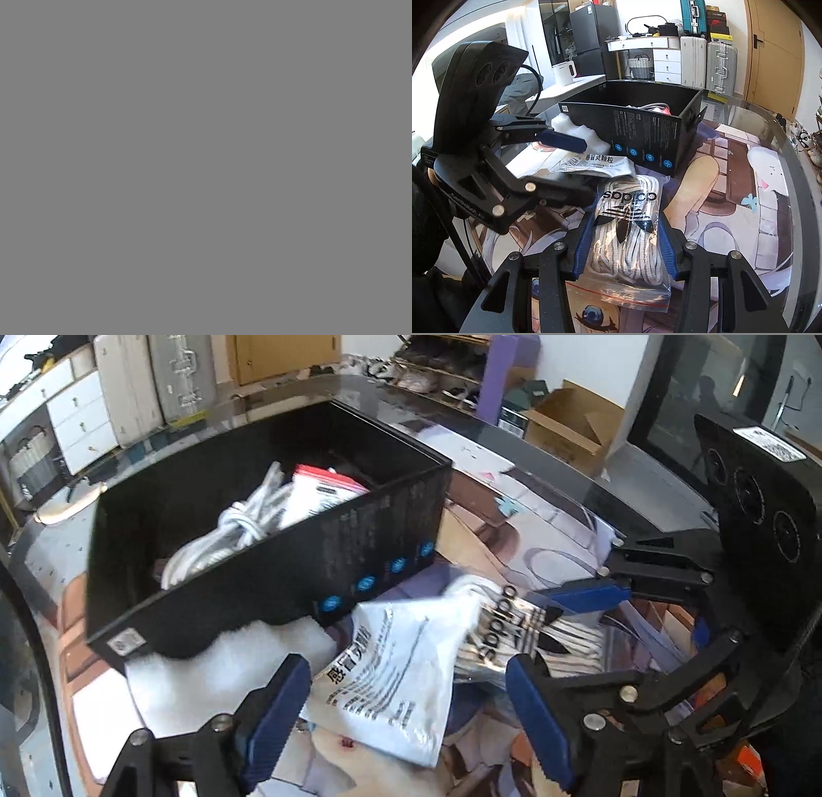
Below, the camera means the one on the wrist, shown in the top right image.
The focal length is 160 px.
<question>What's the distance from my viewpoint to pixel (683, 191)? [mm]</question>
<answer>160 mm.</answer>
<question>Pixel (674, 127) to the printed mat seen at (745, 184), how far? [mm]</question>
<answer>121 mm.</answer>
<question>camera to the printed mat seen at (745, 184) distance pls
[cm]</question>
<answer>15.3 cm.</answer>
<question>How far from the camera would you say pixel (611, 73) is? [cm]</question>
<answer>196.9 cm.</answer>
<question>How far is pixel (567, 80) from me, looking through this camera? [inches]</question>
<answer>43.9 in.</answer>
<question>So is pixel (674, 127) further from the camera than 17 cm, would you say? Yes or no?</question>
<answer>No.</answer>
